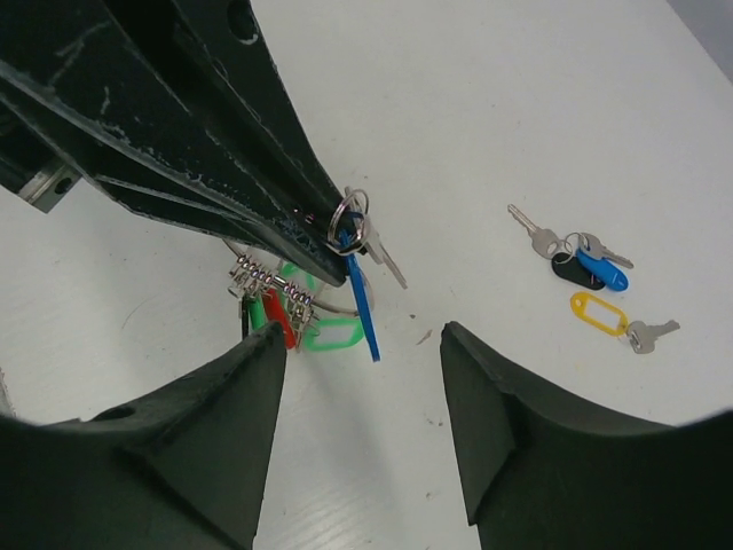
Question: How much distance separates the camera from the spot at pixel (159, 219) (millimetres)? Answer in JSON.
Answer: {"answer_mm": 146}

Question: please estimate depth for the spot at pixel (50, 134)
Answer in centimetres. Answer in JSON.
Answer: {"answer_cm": 10.1}

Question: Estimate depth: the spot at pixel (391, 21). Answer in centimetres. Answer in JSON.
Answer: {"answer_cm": 39.6}

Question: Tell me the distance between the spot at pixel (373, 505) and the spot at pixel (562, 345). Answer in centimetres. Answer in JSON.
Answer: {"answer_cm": 17.6}

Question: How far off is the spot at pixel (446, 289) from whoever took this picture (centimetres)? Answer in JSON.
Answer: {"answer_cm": 32.0}

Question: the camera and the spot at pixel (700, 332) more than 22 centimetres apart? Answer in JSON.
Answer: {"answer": true}

